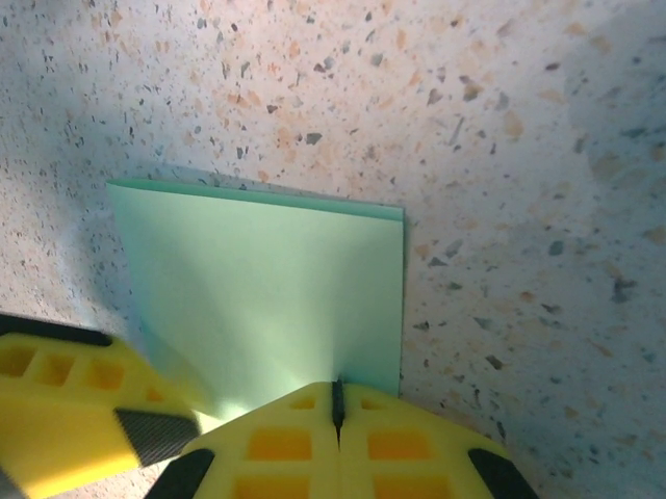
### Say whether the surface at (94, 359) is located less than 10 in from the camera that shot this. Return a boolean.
True

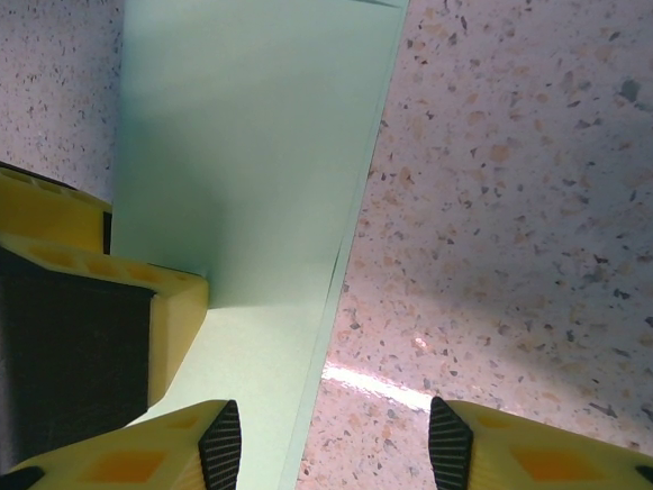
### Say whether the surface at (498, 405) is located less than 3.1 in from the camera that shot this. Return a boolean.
False

